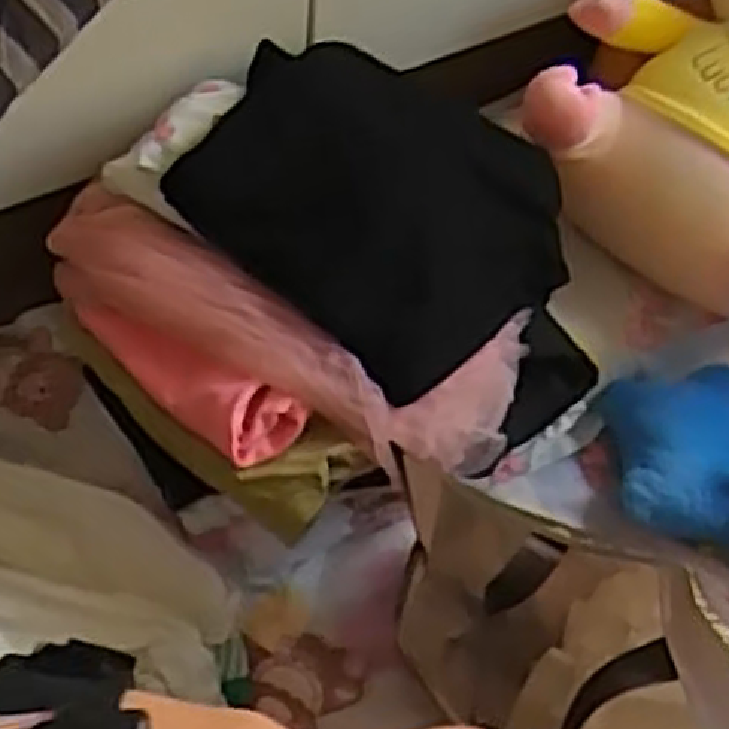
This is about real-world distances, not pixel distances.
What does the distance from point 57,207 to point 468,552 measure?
0.427m

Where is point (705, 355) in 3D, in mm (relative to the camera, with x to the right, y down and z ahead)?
(311, -9, 1088)

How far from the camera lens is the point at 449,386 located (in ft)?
2.757

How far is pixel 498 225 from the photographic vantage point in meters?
0.868

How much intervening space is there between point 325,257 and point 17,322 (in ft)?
1.118

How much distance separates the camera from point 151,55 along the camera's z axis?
0.909 metres

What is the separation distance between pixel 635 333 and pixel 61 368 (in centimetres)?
50.2

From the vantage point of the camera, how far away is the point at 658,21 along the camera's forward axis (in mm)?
1053

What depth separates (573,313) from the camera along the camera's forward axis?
105.9 cm

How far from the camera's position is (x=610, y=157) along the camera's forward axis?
1.001m

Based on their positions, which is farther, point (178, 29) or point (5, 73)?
point (178, 29)

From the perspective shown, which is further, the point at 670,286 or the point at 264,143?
the point at 670,286

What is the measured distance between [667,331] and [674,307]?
0.074 feet

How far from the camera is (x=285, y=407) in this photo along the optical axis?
0.804 m

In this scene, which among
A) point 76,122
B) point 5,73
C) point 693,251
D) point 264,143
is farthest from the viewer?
point 693,251

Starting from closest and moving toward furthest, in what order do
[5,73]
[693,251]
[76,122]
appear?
1. [5,73]
2. [76,122]
3. [693,251]

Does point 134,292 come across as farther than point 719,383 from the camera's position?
No

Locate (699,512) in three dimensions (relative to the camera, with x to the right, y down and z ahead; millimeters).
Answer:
(272, 119, 977)

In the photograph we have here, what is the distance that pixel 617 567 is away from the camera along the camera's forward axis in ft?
2.904

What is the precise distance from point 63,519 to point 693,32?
2.258ft

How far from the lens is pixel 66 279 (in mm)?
858

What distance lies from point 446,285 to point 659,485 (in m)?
0.262

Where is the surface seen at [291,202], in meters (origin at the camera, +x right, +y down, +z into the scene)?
(-0.051, -0.113, 0.819)
